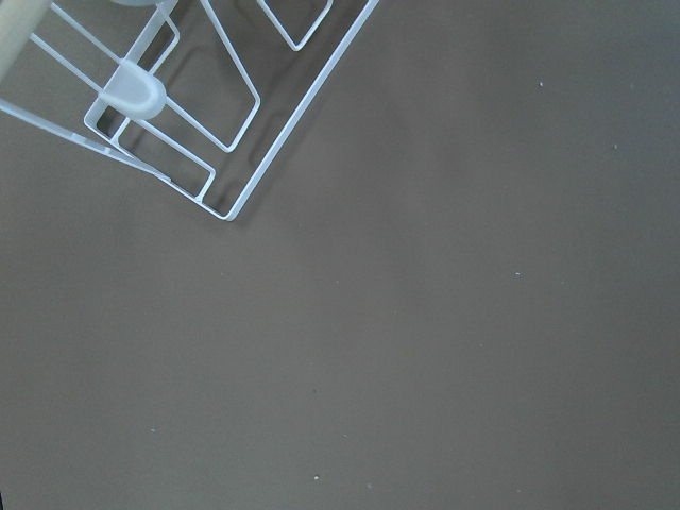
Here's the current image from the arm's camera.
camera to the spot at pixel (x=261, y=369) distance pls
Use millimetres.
approx. 356 mm
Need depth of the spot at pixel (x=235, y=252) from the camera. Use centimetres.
approx. 35.9 cm
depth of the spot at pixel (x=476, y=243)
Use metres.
approx. 0.344 m
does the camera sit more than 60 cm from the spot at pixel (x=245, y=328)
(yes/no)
no
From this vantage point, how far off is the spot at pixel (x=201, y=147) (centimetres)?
approx. 36.1 cm
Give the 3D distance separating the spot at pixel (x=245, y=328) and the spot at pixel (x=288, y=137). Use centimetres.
approx. 14.1 cm
